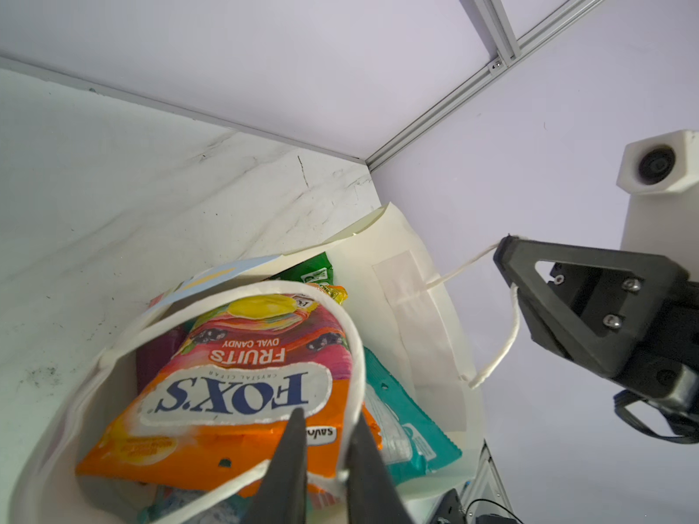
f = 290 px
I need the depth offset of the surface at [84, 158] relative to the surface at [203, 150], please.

-124 millimetres

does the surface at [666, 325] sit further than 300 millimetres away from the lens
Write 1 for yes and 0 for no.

0

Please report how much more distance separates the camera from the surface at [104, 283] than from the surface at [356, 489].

229 millimetres

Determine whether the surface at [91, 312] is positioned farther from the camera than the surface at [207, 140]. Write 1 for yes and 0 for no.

0

